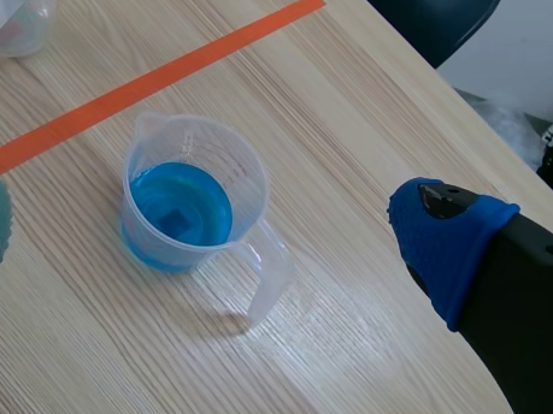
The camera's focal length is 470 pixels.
| the point at x=398, y=323 camera depth (m) | 0.420 |
| the point at x=436, y=238 camera depth (m) | 0.100 |
| distance from camera to the point at x=140, y=76 (m) | 0.407 |
| camera-to-point at x=124, y=235 distance (m) | 0.344 |
| the point at x=441, y=84 z distance from camera (m) | 0.579 |
